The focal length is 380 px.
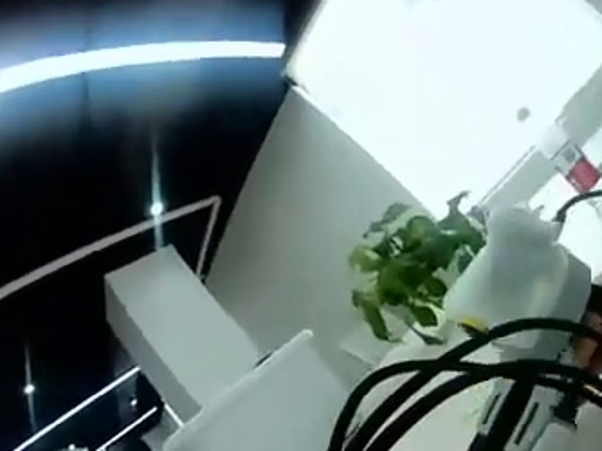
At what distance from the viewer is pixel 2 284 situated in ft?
7.175

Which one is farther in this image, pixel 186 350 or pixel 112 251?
pixel 112 251

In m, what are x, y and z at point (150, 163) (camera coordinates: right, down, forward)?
(-1.206, -0.529, 2.878)

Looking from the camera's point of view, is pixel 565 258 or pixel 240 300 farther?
pixel 240 300

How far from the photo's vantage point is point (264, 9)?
2528mm

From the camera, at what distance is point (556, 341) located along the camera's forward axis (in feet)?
0.551

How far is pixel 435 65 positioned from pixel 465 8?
0.479 metres

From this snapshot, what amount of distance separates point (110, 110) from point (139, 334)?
1728 mm

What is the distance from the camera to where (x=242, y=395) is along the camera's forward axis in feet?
2.151

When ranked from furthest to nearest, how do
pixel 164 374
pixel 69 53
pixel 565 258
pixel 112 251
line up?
pixel 112 251 → pixel 164 374 → pixel 69 53 → pixel 565 258

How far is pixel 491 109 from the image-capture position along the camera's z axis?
7.091 feet

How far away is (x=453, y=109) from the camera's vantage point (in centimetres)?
232.9

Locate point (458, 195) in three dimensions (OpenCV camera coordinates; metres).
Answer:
(0.385, -0.082, 0.882)

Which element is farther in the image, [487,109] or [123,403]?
[123,403]

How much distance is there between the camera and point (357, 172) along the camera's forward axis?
113.93 inches

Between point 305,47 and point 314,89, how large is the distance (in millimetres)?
371

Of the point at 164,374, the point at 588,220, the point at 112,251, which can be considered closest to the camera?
the point at 588,220

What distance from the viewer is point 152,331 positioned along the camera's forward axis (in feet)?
9.119

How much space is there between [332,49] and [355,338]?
225.7cm

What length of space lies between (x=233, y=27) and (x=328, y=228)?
1.812 m

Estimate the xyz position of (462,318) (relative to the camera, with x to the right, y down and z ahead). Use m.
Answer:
(0.094, 0.052, 0.202)

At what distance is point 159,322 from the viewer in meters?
2.857

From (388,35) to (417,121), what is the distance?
0.678 metres
